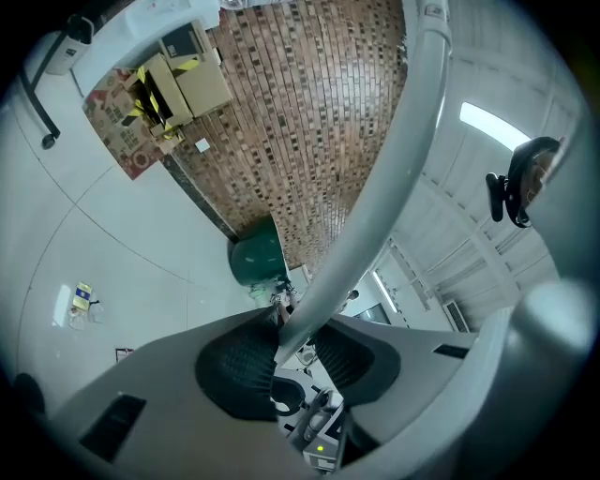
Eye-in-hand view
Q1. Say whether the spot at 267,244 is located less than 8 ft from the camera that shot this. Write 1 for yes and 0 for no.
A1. 1

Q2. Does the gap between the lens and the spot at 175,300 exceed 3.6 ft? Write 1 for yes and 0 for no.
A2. 0

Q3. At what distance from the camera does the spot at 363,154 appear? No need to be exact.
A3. 5 ft.

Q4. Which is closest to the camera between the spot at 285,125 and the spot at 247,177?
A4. The spot at 285,125.

